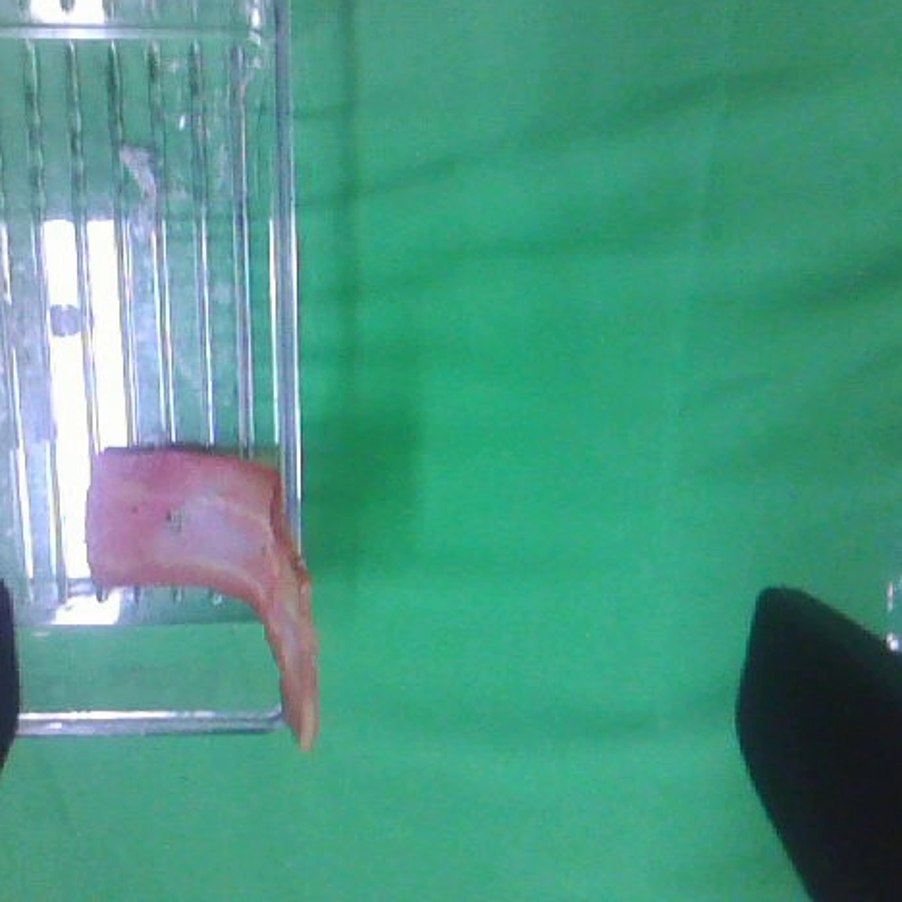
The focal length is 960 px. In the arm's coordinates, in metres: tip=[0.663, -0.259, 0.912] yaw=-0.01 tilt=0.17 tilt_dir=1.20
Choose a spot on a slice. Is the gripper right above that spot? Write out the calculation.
Slice: at (178, 517)
Where the gripper would land: (339, 400)
Gap right in the image ~ -0.046 m
Gap up in the image ~ -0.032 m
Image right, in the arm's axes = (cos(yaw), sin(yaw)) = (cos(-0.01), sin(-0.01)) = (1.000, -0.010)
Image up, in the arm's axes = (-sin(yaw), cos(yaw)) = (0.010, 1.000)
Move = gap right * image right + gap up * image up = -0.046 * (1.000, -0.010) + (-0.032) * (0.010, 1.000) = (-0.046, -0.032) m
Target = tip + move = (0.663, -0.259) + (-0.046, -0.032) = (0.617, -0.291) m
Distance to move = sqrt((-0.046)**2 + (-0.032)**2) = 0.056 m
Lined up (within 0.02 m)? 0.056 >= 0.02, so no
